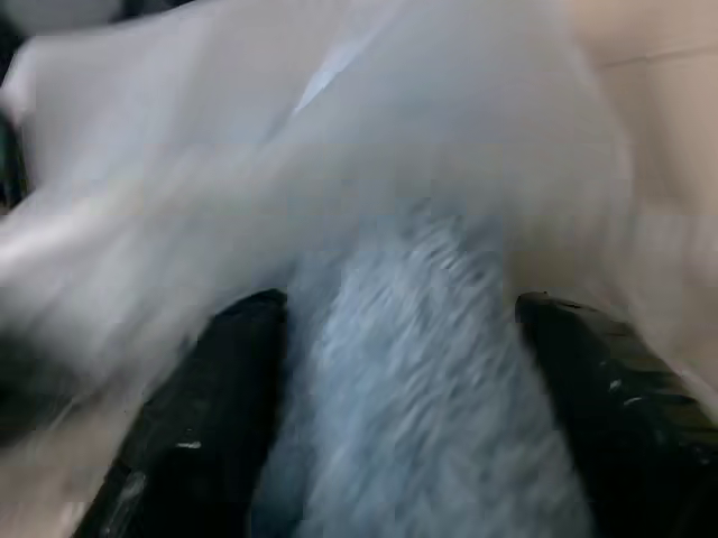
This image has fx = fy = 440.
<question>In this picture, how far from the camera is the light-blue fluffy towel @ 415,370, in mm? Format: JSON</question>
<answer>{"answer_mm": 64}</answer>
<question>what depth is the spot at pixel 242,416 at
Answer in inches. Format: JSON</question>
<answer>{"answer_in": 2.5}</answer>
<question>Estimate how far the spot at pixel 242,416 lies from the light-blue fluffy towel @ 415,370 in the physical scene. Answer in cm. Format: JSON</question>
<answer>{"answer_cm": 2.6}</answer>
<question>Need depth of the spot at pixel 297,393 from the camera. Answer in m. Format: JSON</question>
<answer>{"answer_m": 0.074}</answer>
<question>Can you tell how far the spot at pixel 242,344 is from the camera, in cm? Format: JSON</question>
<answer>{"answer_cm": 7.4}</answer>
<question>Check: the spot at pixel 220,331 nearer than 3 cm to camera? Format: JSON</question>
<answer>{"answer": false}</answer>
